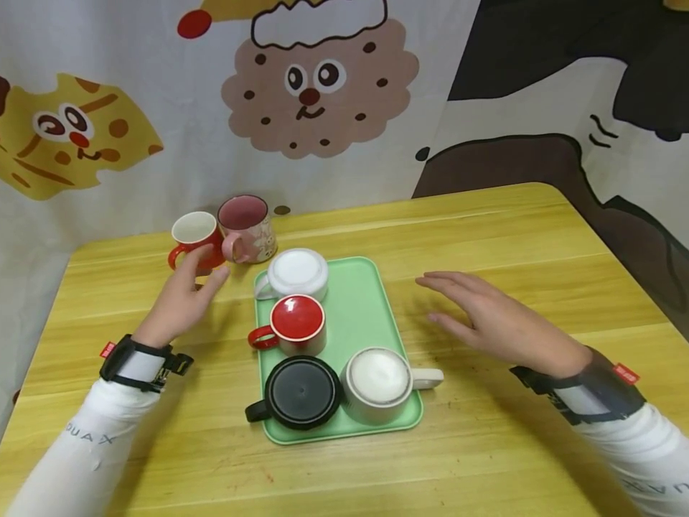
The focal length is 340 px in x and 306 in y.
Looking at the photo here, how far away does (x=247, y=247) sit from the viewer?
0.569 meters

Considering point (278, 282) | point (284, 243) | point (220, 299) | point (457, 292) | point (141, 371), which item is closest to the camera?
point (141, 371)

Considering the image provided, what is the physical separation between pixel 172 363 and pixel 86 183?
0.372 m

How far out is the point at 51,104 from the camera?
0.391 metres

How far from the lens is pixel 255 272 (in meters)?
0.608

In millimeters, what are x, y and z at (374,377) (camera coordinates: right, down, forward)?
(33, 149, 391)

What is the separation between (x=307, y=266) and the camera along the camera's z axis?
1.683ft

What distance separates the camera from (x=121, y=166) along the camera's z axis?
1.616 feet

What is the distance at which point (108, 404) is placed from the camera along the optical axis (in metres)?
0.325

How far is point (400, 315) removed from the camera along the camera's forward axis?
56.8 centimetres

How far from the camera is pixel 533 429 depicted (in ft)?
1.573

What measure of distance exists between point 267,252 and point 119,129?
308mm

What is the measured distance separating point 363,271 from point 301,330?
0.196m

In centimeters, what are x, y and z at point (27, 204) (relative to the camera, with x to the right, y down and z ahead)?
(-51.7, -9.9, 48.4)

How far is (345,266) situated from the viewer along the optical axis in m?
0.605

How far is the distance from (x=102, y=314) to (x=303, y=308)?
402 millimetres

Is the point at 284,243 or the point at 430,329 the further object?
the point at 284,243

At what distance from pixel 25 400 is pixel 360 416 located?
1.665ft

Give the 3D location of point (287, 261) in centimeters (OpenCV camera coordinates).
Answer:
(-8.8, 0.6, 51.5)

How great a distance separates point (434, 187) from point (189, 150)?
0.475m

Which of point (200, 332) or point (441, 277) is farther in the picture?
point (200, 332)

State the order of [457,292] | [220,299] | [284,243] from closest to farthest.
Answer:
[457,292]
[220,299]
[284,243]
